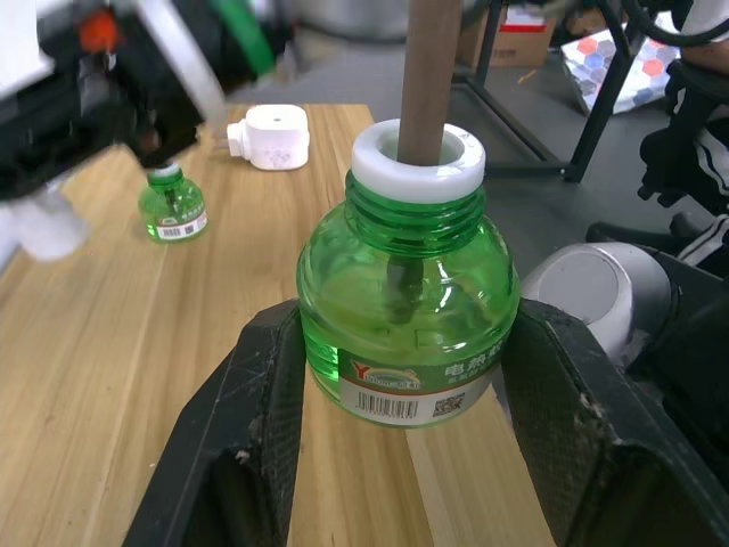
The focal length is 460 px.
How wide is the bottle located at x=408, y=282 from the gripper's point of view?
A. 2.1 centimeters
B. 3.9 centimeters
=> B.
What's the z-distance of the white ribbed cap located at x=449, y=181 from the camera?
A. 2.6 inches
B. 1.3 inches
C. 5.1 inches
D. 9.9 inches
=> A.
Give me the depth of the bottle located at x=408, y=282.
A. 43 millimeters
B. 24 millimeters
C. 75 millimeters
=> C.
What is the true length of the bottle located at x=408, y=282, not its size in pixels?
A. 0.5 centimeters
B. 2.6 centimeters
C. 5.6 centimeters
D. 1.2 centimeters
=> C.
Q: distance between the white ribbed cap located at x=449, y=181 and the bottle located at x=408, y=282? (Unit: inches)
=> 0.7 inches
